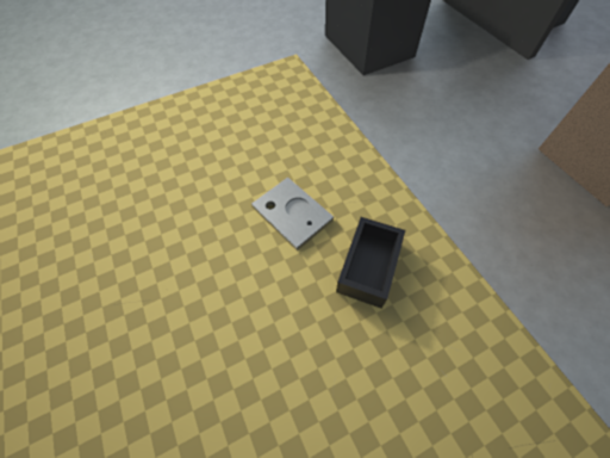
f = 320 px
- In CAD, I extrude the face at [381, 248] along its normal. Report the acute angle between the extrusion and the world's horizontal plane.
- 90°.
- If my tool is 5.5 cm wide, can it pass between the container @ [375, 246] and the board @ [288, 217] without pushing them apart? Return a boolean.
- False
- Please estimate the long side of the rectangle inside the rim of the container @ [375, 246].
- 7.7 cm.
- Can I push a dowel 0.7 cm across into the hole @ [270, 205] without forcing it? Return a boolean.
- True
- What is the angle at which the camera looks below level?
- 60°.
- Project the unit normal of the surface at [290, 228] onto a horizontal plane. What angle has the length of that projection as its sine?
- 1°.
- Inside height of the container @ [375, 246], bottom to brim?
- 2.7 cm.
